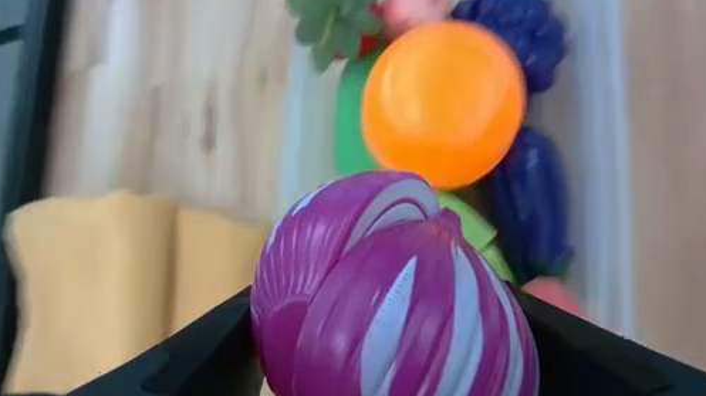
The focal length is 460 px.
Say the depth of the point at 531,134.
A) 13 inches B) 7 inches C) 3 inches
B
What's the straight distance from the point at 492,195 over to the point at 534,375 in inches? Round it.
4 inches.
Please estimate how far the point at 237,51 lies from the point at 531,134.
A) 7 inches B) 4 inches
A
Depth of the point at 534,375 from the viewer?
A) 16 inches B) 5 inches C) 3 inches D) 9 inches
C
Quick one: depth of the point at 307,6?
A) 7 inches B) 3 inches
A
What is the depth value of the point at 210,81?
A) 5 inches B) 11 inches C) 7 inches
B
